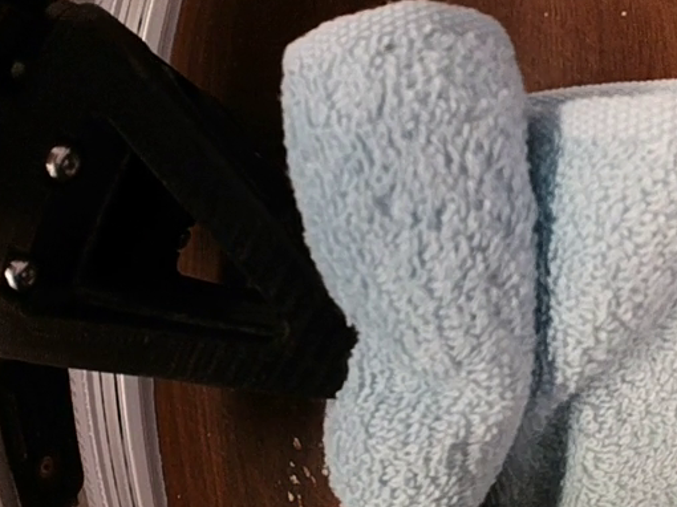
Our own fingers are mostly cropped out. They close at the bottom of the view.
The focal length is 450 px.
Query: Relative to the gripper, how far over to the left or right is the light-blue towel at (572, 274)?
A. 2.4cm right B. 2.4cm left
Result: A.
